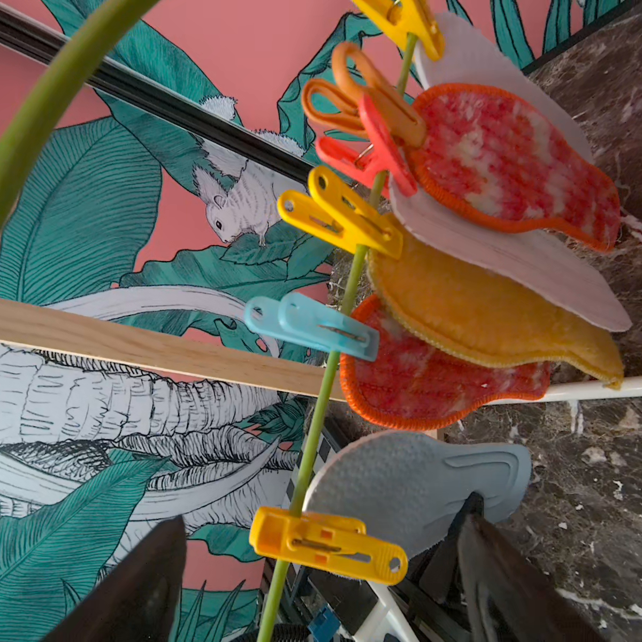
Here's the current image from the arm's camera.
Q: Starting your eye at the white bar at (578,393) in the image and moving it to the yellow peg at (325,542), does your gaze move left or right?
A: Left
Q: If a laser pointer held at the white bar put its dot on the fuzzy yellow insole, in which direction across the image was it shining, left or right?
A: Left
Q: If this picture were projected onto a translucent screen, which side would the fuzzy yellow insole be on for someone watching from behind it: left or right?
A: Left
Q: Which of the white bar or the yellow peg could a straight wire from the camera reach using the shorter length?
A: The yellow peg
